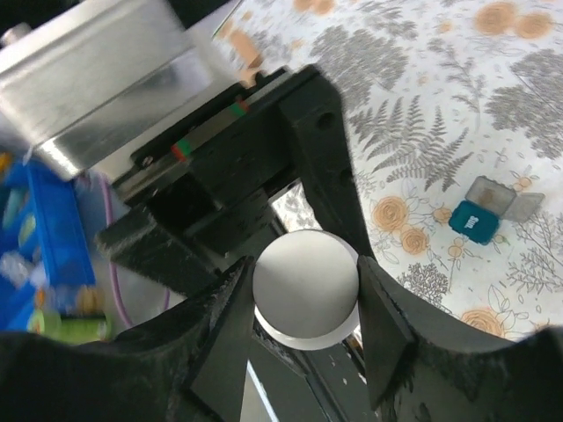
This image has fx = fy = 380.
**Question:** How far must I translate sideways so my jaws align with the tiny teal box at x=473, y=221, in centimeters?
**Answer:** 15.4 cm right

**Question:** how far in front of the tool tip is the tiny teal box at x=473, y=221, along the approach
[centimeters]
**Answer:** 13.8 cm

